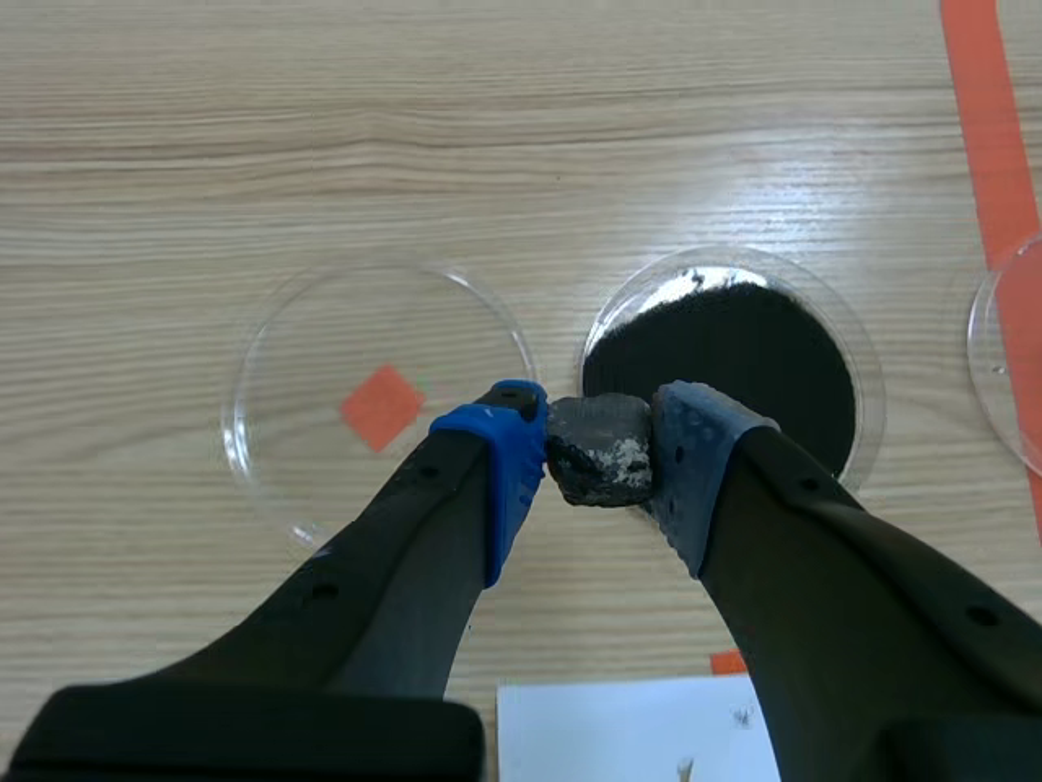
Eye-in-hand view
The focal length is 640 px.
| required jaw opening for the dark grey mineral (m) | 0.025 |
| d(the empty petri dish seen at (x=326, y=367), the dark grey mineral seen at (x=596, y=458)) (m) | 0.092 |
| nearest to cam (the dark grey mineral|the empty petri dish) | dark grey mineral |
